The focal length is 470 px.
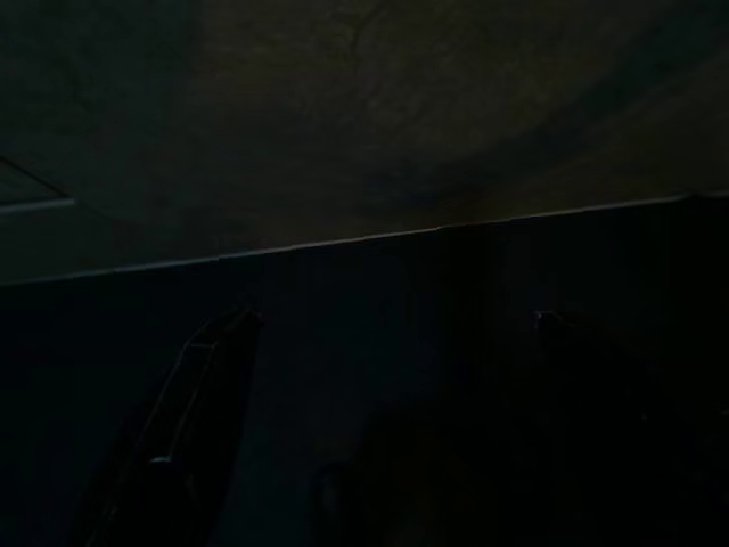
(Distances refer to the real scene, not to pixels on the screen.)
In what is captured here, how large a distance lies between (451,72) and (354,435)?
1.762 feet

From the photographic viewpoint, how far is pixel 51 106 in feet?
0.864

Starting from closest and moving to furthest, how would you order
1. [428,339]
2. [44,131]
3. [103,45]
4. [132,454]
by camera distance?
[132,454], [103,45], [44,131], [428,339]

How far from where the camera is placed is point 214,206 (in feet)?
1.517

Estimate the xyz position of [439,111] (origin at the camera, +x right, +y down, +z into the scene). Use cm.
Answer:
(5.2, -11.3, 32.7)

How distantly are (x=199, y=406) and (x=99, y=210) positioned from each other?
42.7 cm

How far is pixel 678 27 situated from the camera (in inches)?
10.59

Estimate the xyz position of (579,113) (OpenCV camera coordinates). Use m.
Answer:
(0.166, -0.122, 0.358)

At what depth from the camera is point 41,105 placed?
26.1 cm

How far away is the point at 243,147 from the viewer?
1.126 feet

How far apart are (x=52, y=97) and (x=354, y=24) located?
0.561 ft

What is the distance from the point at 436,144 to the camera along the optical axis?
38.1cm

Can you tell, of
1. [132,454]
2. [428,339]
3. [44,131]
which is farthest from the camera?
[428,339]

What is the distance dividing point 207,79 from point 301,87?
0.053 metres

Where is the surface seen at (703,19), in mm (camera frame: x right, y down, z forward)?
(194, -143, 265)

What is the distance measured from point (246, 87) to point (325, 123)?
6.7 centimetres

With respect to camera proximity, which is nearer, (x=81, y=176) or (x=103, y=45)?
(x=103, y=45)

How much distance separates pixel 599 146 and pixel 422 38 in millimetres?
266

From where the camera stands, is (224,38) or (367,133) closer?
(224,38)

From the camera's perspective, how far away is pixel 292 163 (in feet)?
1.261

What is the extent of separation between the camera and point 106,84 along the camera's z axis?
0.252m

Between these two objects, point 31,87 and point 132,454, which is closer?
point 132,454

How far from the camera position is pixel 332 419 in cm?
67.7
